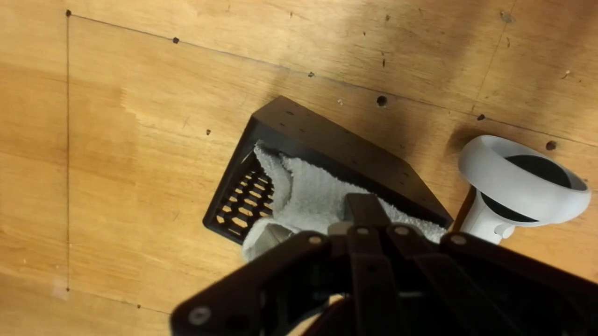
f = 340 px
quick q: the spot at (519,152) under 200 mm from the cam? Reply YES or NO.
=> NO
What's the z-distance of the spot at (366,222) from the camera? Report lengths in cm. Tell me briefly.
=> The distance between the lens and the spot at (366,222) is 13.7 cm.
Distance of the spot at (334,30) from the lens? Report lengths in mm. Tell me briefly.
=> Measured from the camera, the spot at (334,30) is 300 mm away.
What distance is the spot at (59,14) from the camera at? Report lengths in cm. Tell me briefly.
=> The spot at (59,14) has a depth from the camera of 31.6 cm.
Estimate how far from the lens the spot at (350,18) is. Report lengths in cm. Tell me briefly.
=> In camera coordinates, the spot at (350,18) has a depth of 29.6 cm.
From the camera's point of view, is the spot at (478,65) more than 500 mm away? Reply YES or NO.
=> NO
